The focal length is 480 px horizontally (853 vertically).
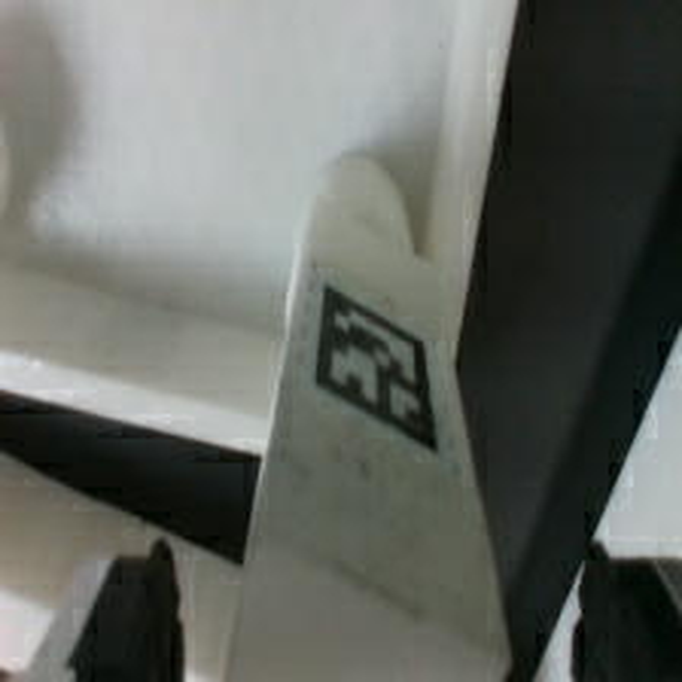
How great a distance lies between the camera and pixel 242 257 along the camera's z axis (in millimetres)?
147

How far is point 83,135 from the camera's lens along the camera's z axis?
0.452 ft

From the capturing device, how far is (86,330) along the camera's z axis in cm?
14.5

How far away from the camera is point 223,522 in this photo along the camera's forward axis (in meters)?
0.174

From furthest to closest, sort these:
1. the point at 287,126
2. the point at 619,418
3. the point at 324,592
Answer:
1. the point at 619,418
2. the point at 287,126
3. the point at 324,592

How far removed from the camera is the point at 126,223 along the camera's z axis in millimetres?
145

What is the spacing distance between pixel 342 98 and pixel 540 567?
117 millimetres

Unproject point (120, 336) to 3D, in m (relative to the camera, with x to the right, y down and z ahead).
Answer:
(-0.069, 0.000, 0.147)

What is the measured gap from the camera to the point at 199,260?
0.147 meters

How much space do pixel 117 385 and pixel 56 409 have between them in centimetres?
3.9

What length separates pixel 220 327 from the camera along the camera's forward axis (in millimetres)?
153

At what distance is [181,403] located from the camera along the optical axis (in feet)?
0.463

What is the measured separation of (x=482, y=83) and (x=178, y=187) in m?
0.087

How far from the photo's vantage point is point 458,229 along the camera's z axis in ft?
0.426

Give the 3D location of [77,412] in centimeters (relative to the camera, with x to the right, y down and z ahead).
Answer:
(-9.0, 1.5, 16.3)

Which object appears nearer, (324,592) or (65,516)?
(324,592)

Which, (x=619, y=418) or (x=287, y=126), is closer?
(x=287, y=126)

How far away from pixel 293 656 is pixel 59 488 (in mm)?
139

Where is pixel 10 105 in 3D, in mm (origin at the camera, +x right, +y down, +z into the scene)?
(-95, -37, 136)

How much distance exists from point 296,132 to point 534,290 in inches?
2.97

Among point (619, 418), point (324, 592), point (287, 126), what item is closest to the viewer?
point (324, 592)

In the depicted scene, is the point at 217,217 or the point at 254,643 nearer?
the point at 254,643

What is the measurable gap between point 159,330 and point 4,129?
5.3 centimetres
